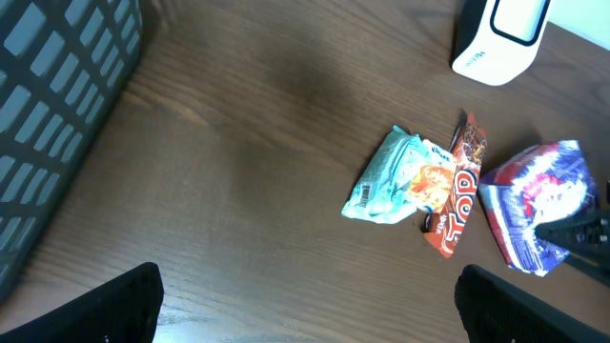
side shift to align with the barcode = 6.2 centimeters right
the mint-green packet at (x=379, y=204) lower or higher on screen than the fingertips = higher
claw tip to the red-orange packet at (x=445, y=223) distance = 30.3 centimeters
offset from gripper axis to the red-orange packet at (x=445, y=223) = 15.7 centimeters right / 13.5 centimeters down
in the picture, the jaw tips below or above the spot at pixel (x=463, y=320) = above
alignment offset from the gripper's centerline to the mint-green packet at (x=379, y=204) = 7.4 centimeters right / 9.8 centimeters down
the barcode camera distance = 33.6 centimeters
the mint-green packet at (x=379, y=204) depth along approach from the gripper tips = 20.2 centimeters
